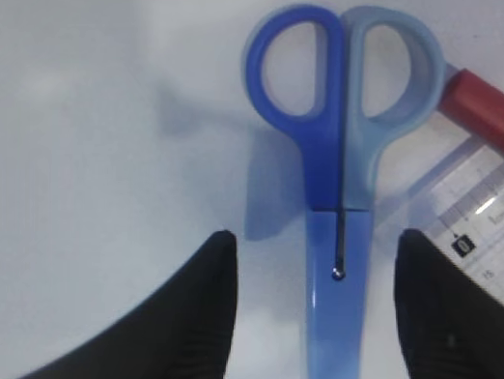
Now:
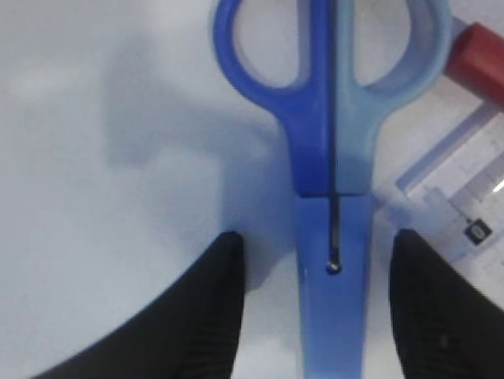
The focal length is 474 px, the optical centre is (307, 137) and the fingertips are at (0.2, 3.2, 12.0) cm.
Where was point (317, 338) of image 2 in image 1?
[321, 337]
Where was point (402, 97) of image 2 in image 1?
[401, 128]
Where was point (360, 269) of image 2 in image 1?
[362, 276]
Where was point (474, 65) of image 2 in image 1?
[463, 103]
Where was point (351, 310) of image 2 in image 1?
[353, 312]
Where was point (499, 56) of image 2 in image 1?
[484, 97]
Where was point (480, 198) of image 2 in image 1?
[466, 217]
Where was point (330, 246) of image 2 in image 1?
[336, 254]
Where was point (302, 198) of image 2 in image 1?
[313, 211]
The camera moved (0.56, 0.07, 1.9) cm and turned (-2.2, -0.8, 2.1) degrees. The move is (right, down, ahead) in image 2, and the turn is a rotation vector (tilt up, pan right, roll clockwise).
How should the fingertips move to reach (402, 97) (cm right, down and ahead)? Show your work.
In image 1: (401, 128)
Lens distortion: small
Corrected for the turn = (401, 128) rotated by (2.2, 0.8, -2.1) degrees = (407, 106)
Disparity in y = 106 - 97 = 9 px, too small to triangulate
Estimated depth ≈ 10.7 cm
Right of the camera = (x - centre x) * depth / focal length = (402 - 307) * 10.7 / 474 = 2.1 cm
Down from the camera = (y - centre y) * depth / focal length = (97 - 137) * 10.7 / 474 = -0.9 cm
Offset = (right, down, depth) - fingertips = (2.1, -0.9, 10.7) - (0.2, 3.2, 12.0) = (1.9, -4.1, -1.3) cm
Would closing now pinch that exact spot? no
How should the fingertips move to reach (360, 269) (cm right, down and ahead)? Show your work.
In image 1: (362, 276)
Lens distortion: small, but there's too little parallax to triangulate reliably
Estimated depth ≈ 11.4 cm
Right of the camera = (x - centre x) * depth / focal length = (360 - 307) * 11.4 / 474 = 1.3 cm
Down from the camera = (y - centre y) * depth / focal length = (269 - 137) * 11.4 / 474 = 3.2 cm
Offset = (right, down, depth) - fingertips = (1.3, 3.2, 11.4) - (0.2, 3.2, 12.0) = (1.1, 0.0, -0.6) cm
Would closing now pinch that exact spot? yes
